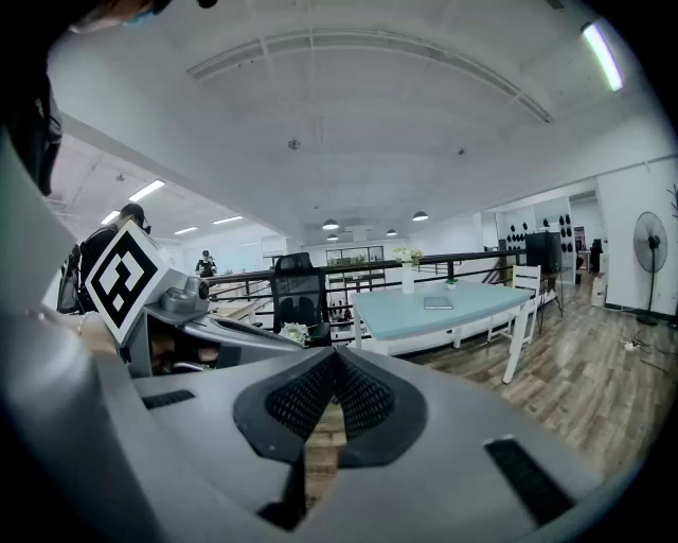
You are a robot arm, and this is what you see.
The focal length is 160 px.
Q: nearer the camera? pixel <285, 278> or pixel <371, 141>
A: Pixel <285, 278>.
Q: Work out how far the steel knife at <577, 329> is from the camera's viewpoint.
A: Not in the image.
